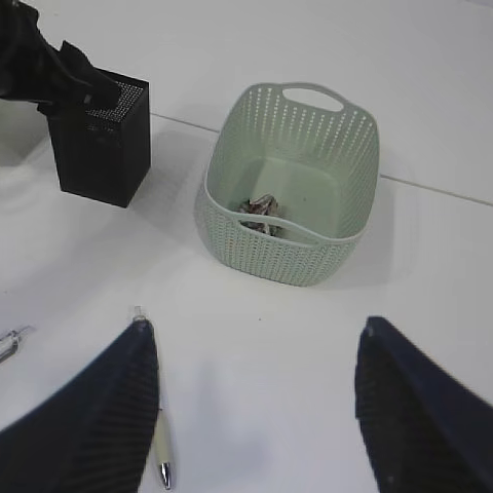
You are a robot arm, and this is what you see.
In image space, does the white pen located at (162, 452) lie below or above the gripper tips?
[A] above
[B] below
B
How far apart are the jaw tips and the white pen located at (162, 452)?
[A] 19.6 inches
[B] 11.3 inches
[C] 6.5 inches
B
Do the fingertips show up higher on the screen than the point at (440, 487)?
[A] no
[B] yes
B
